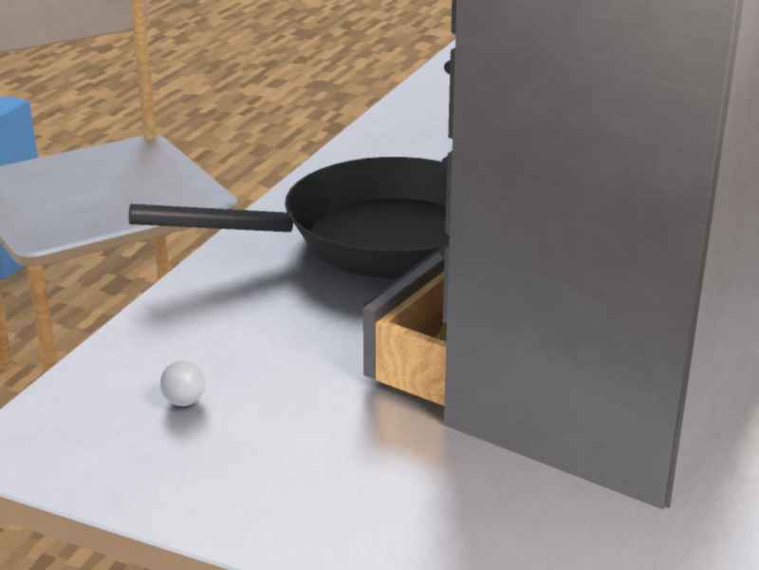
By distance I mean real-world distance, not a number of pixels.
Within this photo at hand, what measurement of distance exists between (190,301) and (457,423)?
1.117ft

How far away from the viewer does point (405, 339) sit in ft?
3.532

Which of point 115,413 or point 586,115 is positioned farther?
point 115,413

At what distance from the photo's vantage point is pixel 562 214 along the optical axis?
91.4 centimetres

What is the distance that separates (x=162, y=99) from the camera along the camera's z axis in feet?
13.612

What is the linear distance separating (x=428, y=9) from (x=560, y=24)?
4.278 m

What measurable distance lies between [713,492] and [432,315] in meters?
0.307

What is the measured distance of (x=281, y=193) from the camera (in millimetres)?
1483

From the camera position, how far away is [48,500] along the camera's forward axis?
98.4 cm

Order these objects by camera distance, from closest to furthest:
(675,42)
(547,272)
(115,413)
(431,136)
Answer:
(675,42)
(547,272)
(115,413)
(431,136)

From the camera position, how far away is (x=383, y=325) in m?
1.086

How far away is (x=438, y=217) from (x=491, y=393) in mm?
427

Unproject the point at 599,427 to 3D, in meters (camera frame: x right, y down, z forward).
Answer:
(0.173, 0.112, 0.976)

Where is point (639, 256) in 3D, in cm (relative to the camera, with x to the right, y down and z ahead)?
(18.7, -2.0, 89.1)

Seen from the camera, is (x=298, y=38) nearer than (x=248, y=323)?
No

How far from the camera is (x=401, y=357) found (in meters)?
1.088

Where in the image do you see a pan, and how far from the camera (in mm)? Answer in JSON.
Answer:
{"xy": [343, 214], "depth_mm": 1424}

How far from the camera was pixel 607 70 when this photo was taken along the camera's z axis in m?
0.845
